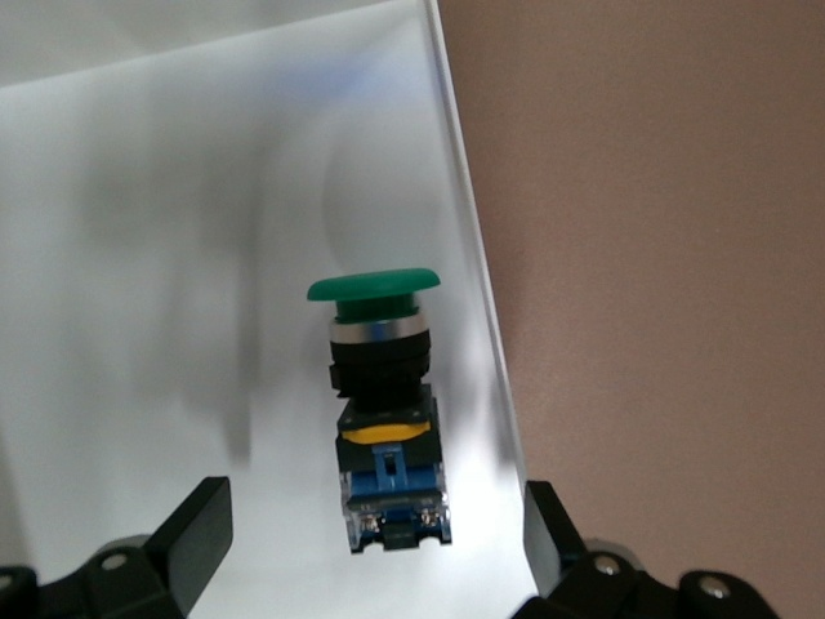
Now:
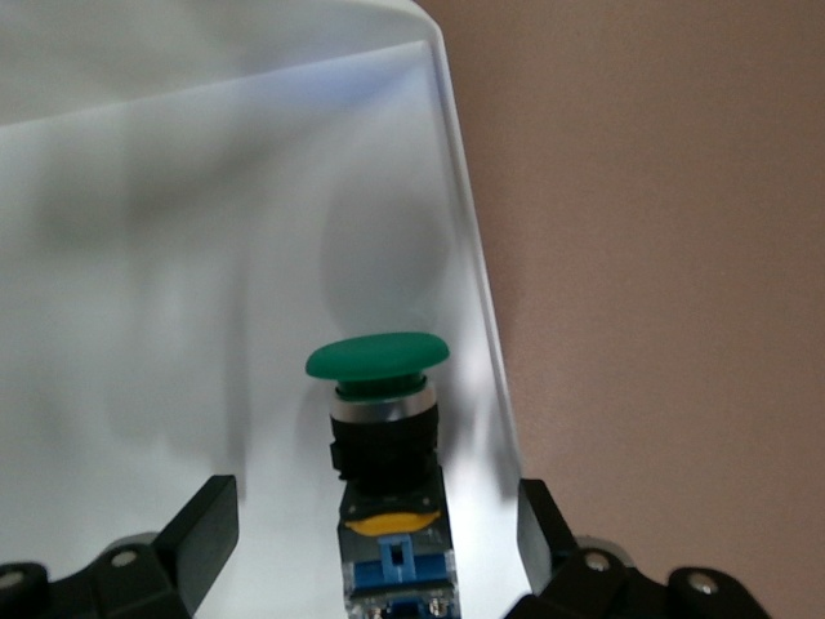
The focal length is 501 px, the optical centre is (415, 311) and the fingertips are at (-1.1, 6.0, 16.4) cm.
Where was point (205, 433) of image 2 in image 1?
[218, 391]
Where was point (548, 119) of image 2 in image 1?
[546, 82]
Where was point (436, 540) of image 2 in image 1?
[426, 451]
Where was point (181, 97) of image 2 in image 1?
[198, 51]
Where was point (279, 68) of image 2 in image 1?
[285, 23]
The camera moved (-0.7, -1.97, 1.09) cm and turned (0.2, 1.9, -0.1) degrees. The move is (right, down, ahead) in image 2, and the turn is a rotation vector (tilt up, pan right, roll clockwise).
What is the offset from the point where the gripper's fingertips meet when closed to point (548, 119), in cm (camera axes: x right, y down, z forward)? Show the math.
Same point in image 1: (546, 82)
Lens distortion: small
With the camera's turn undone = (546, 82) rotated by (-0.2, -1.9, 0.1) degrees = (529, 86)
Disparity in y = 86 - 119 = -33 px
Pixels from centre = 86 - 311 = -225 px
Depth = (focal length * move down - pixels from centre * move ahead) / disparity = (501 * (-1.97) - (-225) * 1.09) / (-33) = (-986.97 - (-245.25)) / (-33) = -741.72 / (-33) = 22.5 cm
Right of the camera = (x - centre x) * depth / focal length = (548 - 415) * 22.5 / 501 = 6.0 cm
Down from the camera = (y - centre y) * depth / focal length = (119 - 311) * 22.5 / 501 = -8.6 cm
From the fingertips = (right, down, depth) - fingertips = (6.0, -8.6, 22.5) - (-1.1, 6.0, 16.4) = (7.1, -14.6, 6.1) cm
Between the fingers? no
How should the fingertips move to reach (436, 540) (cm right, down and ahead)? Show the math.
Same point in image 1: (426, 451)
Lens distortion: small
With the camera's turn undone = (426, 451) rotated by (-0.2, -1.9, 0.1) degrees = (409, 453)
Disparity in y = 453 - 540 = -87 px
Pixels from centre = 453 - 311 = 142 px
Depth = (focal length * move down - pixels from centre * move ahead) / disparity = (501 * (-1.97) - 142 * 1.09) / (-87) = (-986.97 - 154.78) / (-87) = -1141.75 / (-87) = 13.1 cm
Right of the camera = (x - centre x) * depth / focal length = (436 - 415) * 13.1 / 501 = 0.5 cm
Down from the camera = (y - centre y) * depth / focal length = (540 - 311) * 13.1 / 501 = 6.0 cm
From the fingertips = (right, down, depth) - fingertips = (0.5, 6.0, 13.1) - (-1.1, 6.0, 16.4) = (1.6, 0.0, -3.3) cm
Between the fingers? maybe
